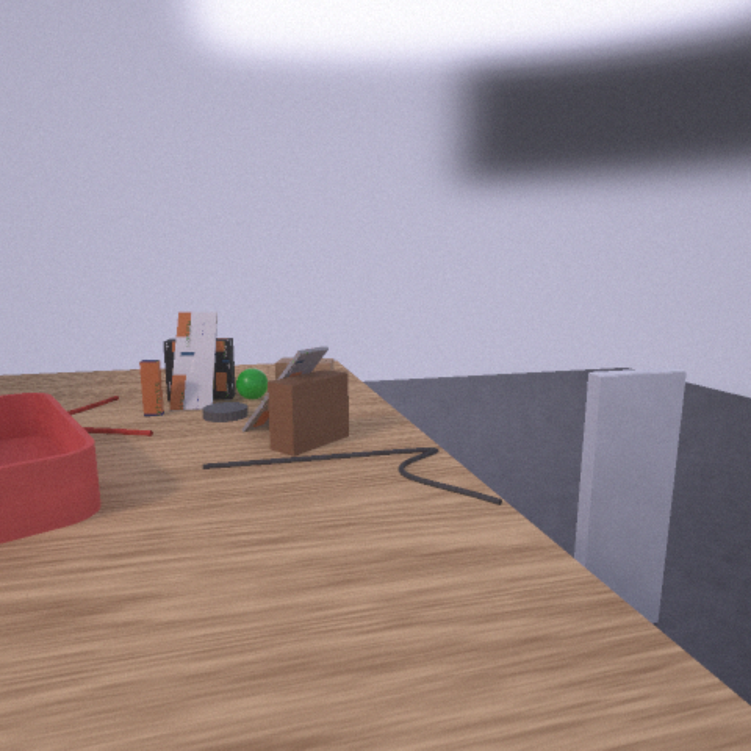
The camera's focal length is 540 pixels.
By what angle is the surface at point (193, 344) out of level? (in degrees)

about 55 deg

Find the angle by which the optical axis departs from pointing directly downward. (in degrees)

about 79 deg

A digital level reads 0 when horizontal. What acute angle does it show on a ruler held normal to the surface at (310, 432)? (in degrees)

about 0 deg

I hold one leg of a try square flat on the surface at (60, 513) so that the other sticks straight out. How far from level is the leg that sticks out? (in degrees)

about 0 deg

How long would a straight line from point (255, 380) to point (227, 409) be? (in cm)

about 8 centimeters

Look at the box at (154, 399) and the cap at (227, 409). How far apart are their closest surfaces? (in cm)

about 5 centimeters

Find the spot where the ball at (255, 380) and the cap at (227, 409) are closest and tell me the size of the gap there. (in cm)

about 4 centimeters

